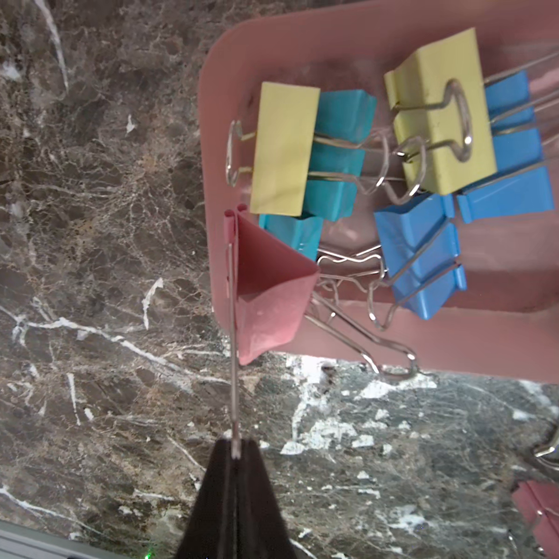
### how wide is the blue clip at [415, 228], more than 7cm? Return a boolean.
False

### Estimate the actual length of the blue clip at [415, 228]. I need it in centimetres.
I'd put the blue clip at [415, 228] at 5.3cm.

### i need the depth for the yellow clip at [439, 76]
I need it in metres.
About 0.114m.

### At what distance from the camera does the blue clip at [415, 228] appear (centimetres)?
It's roughly 14.1cm from the lens.

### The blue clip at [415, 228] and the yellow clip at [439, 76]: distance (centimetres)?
Just about 5.5cm.

